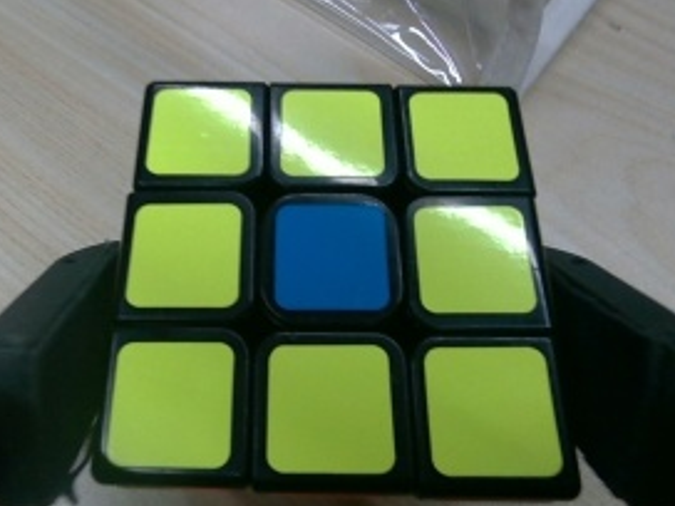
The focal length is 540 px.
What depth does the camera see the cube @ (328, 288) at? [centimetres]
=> Roughly 6.9 centimetres.
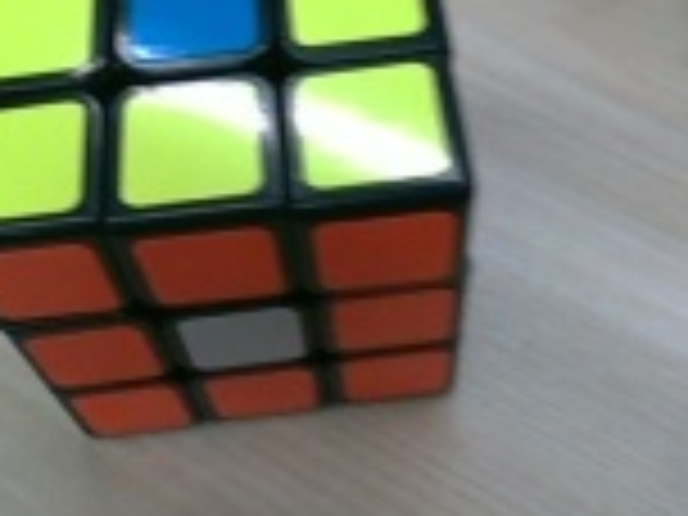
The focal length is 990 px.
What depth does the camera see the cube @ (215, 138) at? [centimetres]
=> Roughly 10.3 centimetres.
